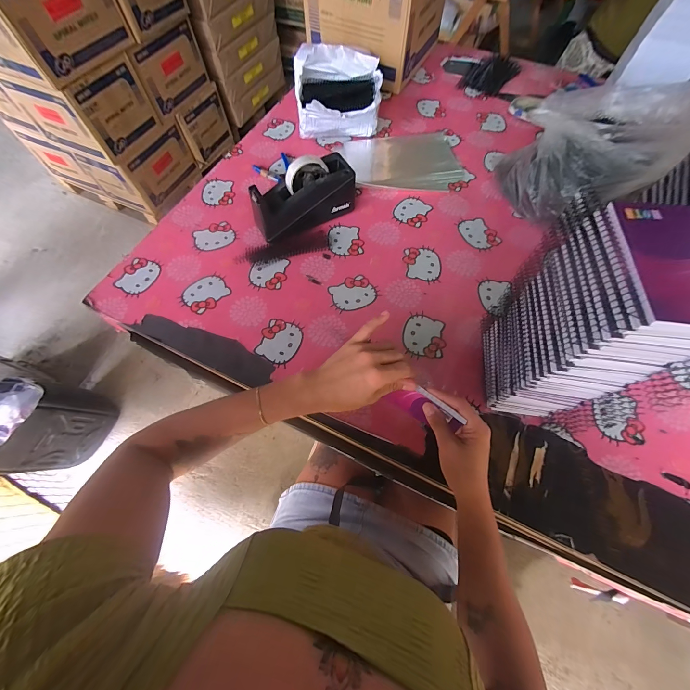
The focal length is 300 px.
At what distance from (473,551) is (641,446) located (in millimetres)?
330

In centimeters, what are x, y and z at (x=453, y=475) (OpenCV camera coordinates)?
(13.0, 15.6, 36.4)

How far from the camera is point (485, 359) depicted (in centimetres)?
50.4

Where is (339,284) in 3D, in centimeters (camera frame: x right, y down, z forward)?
(-1.1, -11.6, 58.6)

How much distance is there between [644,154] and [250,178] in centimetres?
74.5

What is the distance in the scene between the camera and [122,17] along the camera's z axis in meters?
1.312

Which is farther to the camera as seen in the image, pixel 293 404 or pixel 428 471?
pixel 428 471

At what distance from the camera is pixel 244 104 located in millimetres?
2093

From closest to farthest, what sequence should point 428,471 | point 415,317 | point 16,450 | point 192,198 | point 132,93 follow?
point 428,471 < point 415,317 < point 192,198 < point 16,450 < point 132,93

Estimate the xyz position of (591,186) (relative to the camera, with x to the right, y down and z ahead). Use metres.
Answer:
(0.413, -0.265, 0.512)

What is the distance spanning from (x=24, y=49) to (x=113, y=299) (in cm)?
132.1

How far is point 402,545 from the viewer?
0.534 meters

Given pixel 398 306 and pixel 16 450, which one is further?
pixel 16 450

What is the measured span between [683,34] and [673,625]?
1.768 meters

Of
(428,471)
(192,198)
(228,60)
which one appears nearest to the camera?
(428,471)

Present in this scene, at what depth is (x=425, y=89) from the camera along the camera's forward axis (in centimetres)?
88.1

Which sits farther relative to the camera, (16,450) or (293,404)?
(16,450)

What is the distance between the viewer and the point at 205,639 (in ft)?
0.599

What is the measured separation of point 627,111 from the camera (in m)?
0.594

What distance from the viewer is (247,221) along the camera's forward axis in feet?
2.160

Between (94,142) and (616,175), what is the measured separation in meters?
1.969

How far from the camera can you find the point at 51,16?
1.120 metres

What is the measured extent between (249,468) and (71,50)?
181.4 centimetres
